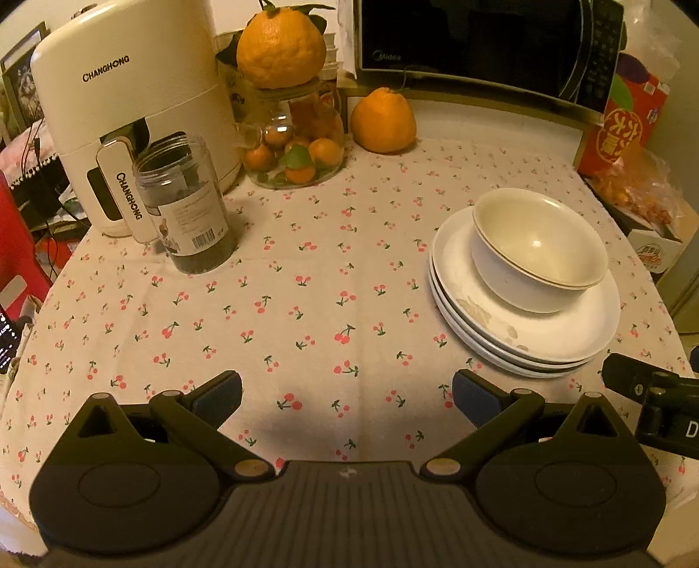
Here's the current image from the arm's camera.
> How far is the surface at 321,366 from the surface at 314,332, in inches? No need to be exact.
1
> How long would a straight line from the surface at 540,350 to the surface at 238,102 be, in inches? No need to be exact.
19
> How far away from the viewer does the surface at 404,127 sit, in inches? No need to be exact.
16
> Check whether the distance from the camera to the surface at 162,316 exceeds 8 inches.
Yes
